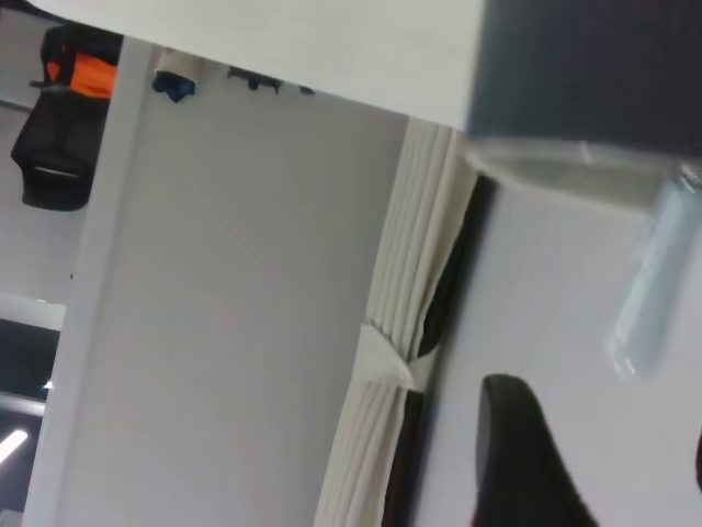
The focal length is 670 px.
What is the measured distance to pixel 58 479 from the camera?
1.31m

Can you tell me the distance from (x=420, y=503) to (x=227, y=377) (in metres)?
0.48

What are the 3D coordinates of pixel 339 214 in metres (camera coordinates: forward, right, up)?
(1.347, -0.038, 0.115)

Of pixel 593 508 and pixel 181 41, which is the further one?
pixel 593 508

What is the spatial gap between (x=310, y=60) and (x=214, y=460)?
1.04 m

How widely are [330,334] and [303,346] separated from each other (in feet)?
0.20

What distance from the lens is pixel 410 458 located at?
113.7 cm

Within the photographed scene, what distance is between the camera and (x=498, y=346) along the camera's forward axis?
36.24 inches

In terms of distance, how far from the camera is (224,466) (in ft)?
4.44

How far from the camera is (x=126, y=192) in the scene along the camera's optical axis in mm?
1287

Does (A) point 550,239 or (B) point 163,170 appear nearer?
(A) point 550,239

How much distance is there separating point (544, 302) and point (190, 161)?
772 mm

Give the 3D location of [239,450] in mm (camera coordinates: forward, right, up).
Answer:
(1355, -239, -360)

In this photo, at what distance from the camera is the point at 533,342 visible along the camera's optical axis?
81.5cm

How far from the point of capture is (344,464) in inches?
46.66

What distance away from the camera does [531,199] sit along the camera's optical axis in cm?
95.8

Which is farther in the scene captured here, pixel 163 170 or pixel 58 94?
pixel 58 94
